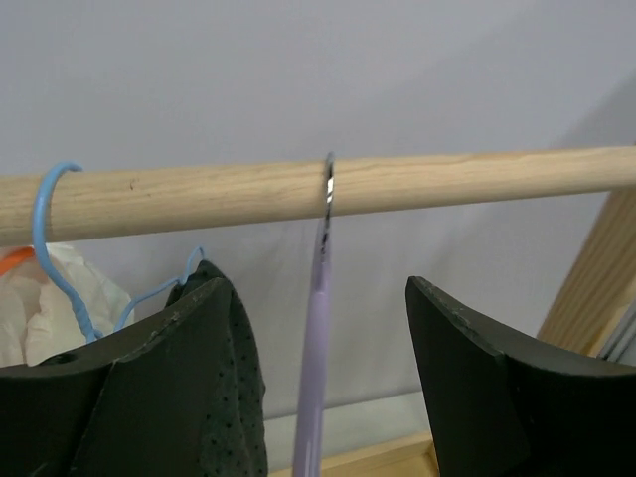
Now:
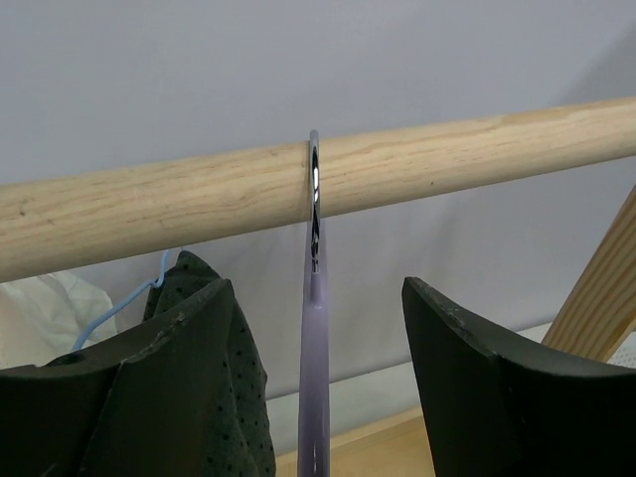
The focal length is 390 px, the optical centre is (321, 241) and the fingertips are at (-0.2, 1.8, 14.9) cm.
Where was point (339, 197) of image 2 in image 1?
[347, 200]
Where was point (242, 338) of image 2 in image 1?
[248, 344]
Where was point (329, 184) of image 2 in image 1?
[340, 189]
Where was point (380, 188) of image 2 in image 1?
[377, 196]
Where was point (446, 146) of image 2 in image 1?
[429, 170]
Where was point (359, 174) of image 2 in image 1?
[362, 184]
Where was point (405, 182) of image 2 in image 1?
[396, 193]
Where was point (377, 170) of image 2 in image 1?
[375, 182]
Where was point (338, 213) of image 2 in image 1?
[346, 213]
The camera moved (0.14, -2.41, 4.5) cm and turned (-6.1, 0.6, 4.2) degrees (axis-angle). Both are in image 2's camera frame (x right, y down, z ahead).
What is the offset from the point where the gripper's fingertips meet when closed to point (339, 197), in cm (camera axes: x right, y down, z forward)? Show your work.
In image 1: (347, 200)
Lens distortion: small
Corrected for the turn = (347, 200) rotated by (6.1, -0.6, -4.2) degrees = (339, 156)
Parallax in y = 156 - 197 = -41 px
Pixels from centre = 156 - 241 = -85 px
Depth = (focal length * move down - pixels from centre * move ahead) / parallax = (390 * (-2.41) - (-85) * 4.5) / (-41) = (-939.9 - (-382.5)) / (-41) = -557.4 / (-41) = 13.6 cm
Right of the camera = (x - centre x) * depth / focal length = (339 - 321) * 13.6 / 390 = 0.6 cm
Down from the camera = (y - centre y) * depth / focal length = (197 - 241) * 13.6 / 390 = -1.5 cm
Offset = (right, down, depth) - fingertips = (0.6, -1.5, 13.6) - (-0.2, 1.8, 14.9) = (0.8, -3.3, -1.3) cm
Between the fingers? no
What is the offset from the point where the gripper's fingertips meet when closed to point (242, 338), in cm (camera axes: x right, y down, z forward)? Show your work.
In image 1: (248, 344)
Lens distortion: small
Corrected for the turn = (248, 344) rotated by (6.1, -0.6, -4.2) degrees = (252, 306)
Parallax in y = 306 - 338 = -32 px
Pixels from centre = 306 - 241 = 65 px
Depth = (focal length * move down - pixels from centre * move ahead) / parallax = (390 * (-2.41) - 65 * 4.5) / (-32) = (-939.9 - 292.5) / (-32) = -1232.4 / (-32) = 38.5 cm
Right of the camera = (x - centre x) * depth / focal length = (242 - 321) * 38.5 / 390 = -7.8 cm
Down from the camera = (y - centre y) * depth / focal length = (338 - 241) * 38.5 / 390 = 9.6 cm
Offset = (right, down, depth) - fingertips = (-7.8, 9.6, 38.5) - (-0.2, 1.8, 14.9) = (-7.6, 7.8, 23.6) cm
Between the fingers? no
